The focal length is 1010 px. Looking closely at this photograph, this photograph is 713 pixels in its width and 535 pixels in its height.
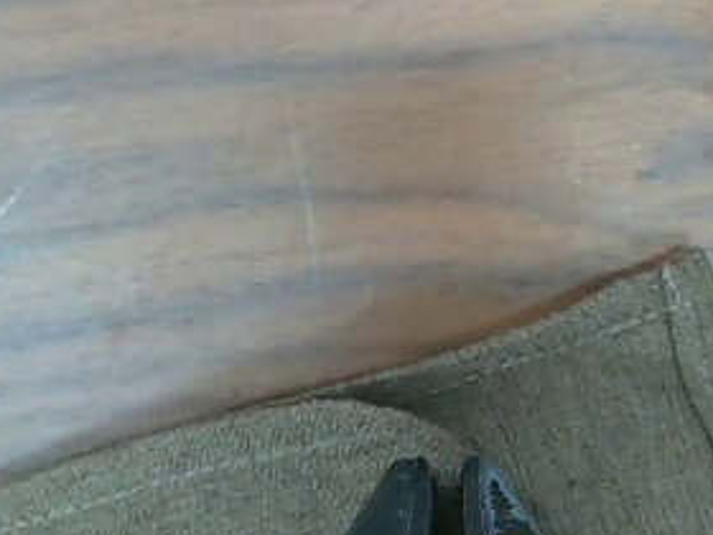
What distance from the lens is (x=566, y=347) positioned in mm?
171

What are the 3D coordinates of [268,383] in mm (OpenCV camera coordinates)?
(-15, 21, 178)

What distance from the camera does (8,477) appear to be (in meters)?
0.18

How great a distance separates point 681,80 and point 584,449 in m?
0.07

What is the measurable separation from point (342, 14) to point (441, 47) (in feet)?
0.06

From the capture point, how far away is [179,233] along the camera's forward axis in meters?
0.18

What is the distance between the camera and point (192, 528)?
0.18 metres

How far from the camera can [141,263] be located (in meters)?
0.18

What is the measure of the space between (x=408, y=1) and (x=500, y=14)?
0.050 feet

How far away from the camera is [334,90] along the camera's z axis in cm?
17.3

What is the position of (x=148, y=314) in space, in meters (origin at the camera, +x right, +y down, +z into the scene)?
(-0.036, 0.008, 0.179)

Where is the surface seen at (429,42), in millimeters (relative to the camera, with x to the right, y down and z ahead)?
(12, -37, 171)

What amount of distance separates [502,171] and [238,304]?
5.1cm

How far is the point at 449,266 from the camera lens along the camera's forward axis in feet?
0.57

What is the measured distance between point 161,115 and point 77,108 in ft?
0.05

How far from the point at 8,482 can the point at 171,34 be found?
83 mm

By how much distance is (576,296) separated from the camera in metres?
0.17

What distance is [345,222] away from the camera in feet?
0.57
